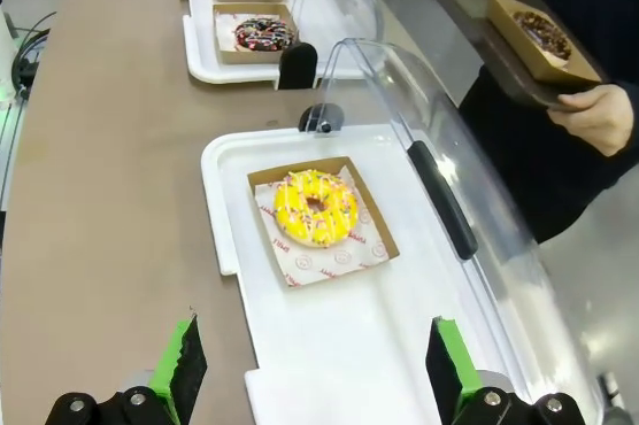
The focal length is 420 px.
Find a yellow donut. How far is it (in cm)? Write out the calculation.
Location: (314, 203)
Endpoints: (275, 208), (356, 208)
Size in the image = 356 - 275 = 81 px
True size: about 9.0 cm
Distance = focal length * true size / size in the image = 420 * 9.0 / 81 = 46.7 cm
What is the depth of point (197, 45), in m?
0.584
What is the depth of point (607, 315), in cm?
157.3
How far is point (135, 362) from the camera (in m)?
0.358
